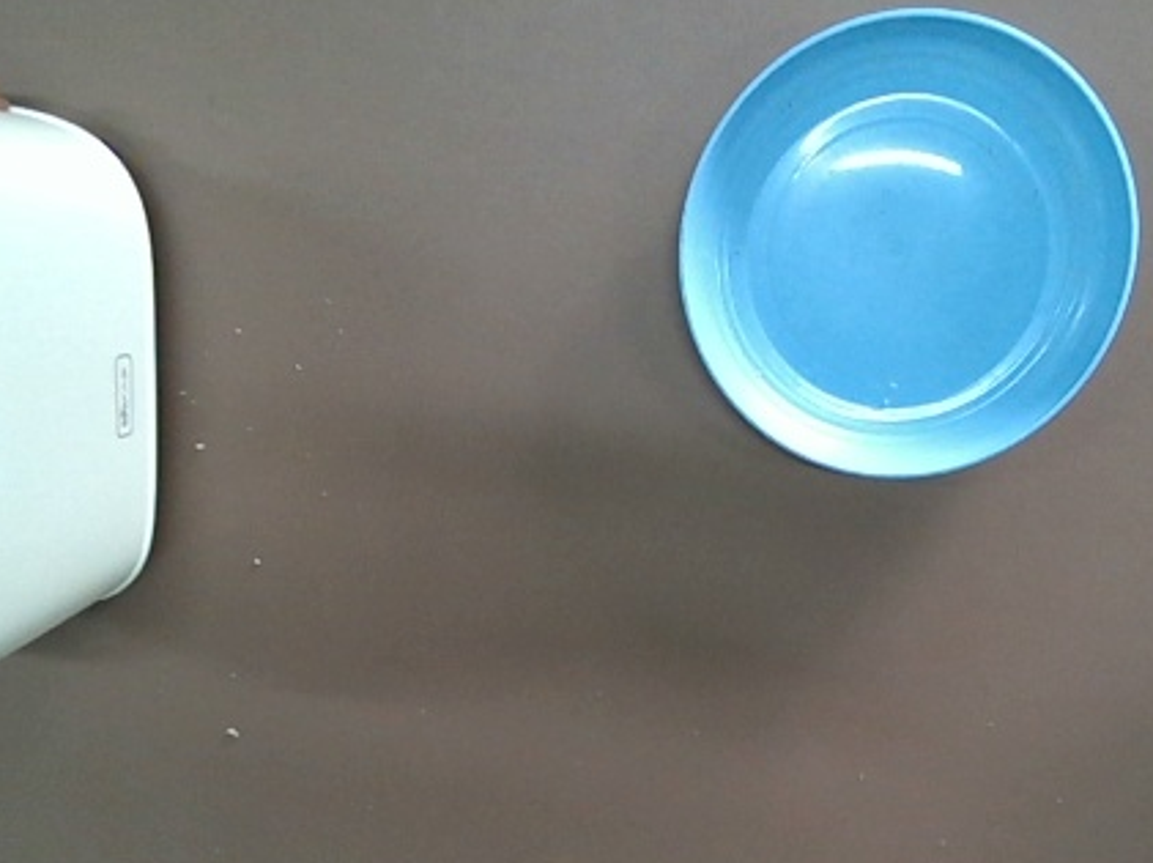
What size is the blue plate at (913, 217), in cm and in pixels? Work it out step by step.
True size ≈ 19.7 cm
Edges: (742, 410), (1077, 75)
Size in pixels = √((1077 − 742)² + (410 − 75)²) = 474 px
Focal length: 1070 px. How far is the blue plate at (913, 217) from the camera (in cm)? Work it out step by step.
Depth = focal length × true size / size in pixels = 1070 × 19.7 / 474 = 44.5 cm
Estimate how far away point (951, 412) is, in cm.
49.4
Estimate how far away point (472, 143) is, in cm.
48.1
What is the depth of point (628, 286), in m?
0.50
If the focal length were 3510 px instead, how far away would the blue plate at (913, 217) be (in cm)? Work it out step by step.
Depth = focal length × true size / size in pixels = 3510 × 19.7 / 474 = 145.9 cm
